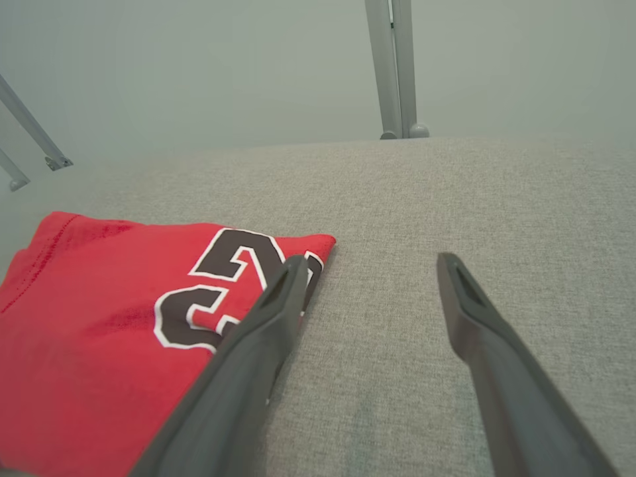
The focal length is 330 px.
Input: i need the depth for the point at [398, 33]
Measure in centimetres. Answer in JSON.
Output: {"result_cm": 53.8}
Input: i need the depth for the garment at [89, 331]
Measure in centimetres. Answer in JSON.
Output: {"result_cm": 17.8}
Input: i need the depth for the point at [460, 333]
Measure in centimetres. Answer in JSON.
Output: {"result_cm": 8.2}
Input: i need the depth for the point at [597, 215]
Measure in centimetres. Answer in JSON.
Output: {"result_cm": 19.9}
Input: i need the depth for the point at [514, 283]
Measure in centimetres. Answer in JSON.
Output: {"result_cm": 17.9}
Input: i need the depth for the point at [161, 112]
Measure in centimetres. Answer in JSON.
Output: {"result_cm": 81.9}
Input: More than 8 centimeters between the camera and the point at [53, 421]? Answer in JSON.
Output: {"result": true}
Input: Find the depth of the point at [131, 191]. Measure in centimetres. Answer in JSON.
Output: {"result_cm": 40.1}
